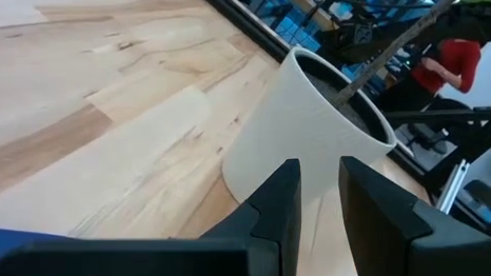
Would a 15 inches advance of the TCP along its approach vector fall short of the plant pot located at x=301, y=135? No.
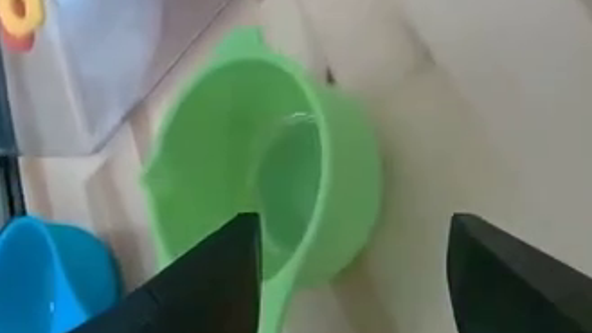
Would a 2.8 inches advance of the TCP along its approach vector fall short of the green cup located at x=267, y=180? Yes.
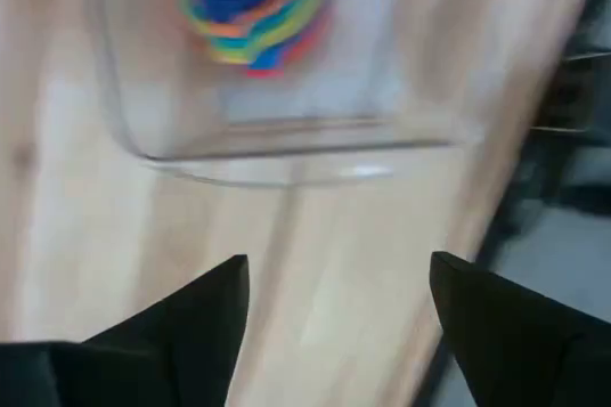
Would a 10 inches advance of the TCP along its approach vector fall short of the basket located at x=279, y=145? No.
